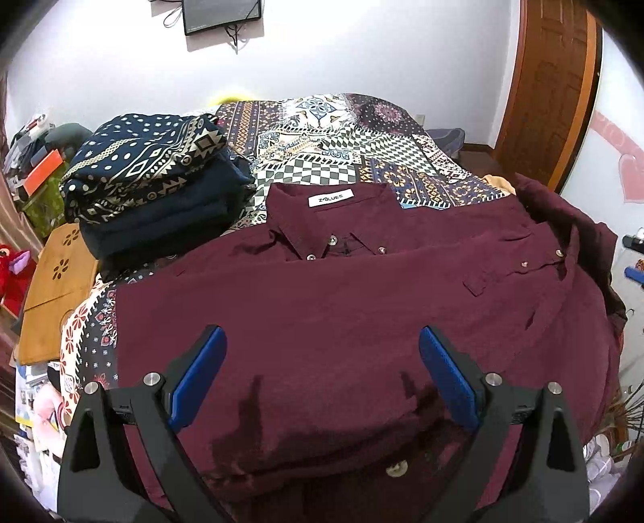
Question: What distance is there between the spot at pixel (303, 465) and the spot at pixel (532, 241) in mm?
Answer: About 337 millimeters.

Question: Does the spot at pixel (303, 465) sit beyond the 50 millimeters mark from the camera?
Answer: Yes.

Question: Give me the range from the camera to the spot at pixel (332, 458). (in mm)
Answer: About 118 millimeters.

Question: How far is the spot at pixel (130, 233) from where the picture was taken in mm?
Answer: About 237 millimeters.

